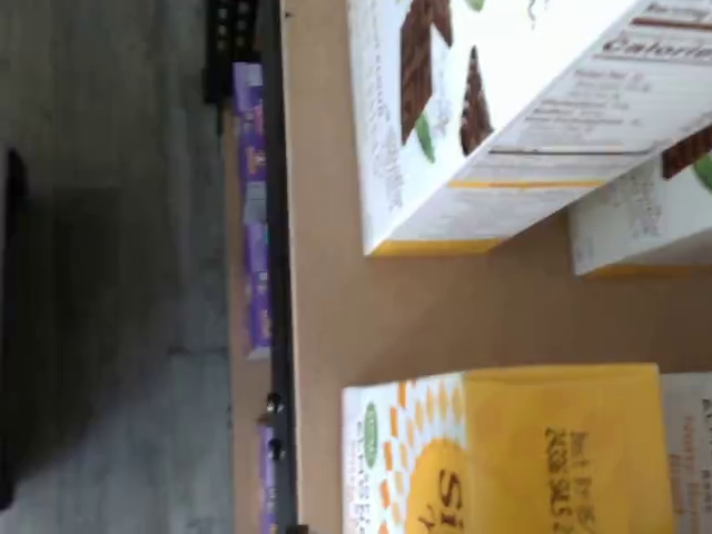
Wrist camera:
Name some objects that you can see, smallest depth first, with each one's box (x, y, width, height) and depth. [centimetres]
1. yellow and white box: [343, 364, 330, 170]; 13.3 cm
2. yellow and white box: [347, 0, 365, 255]; 15.8 cm
3. yellow and white box: [568, 154, 144, 122]; 24.5 cm
4. purple box: [260, 425, 17, 109]; 67.9 cm
5. purple box: [244, 222, 27, 137]; 72.6 cm
6. purple box: [234, 62, 32, 124]; 75.5 cm

